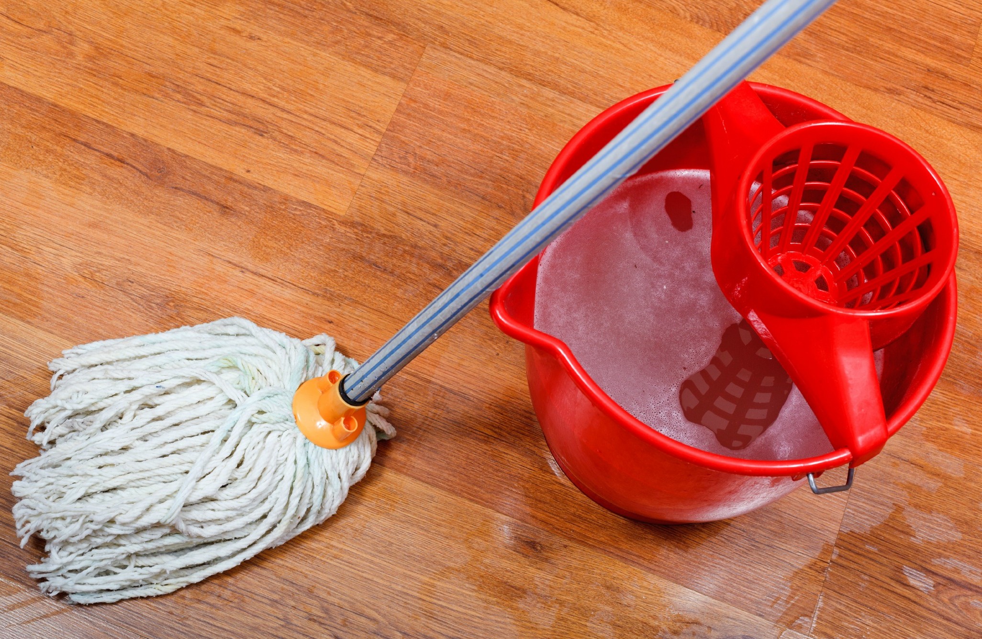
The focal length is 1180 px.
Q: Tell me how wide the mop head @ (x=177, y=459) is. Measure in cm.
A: 17.6cm
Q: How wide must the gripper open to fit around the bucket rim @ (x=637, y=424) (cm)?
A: 25.9cm
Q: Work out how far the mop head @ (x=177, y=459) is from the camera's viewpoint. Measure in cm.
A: 82.0cm
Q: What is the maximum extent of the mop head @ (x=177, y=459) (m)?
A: 0.271m
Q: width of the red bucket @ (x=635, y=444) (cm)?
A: 28.2cm
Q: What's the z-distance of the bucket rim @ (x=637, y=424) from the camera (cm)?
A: 70.7cm
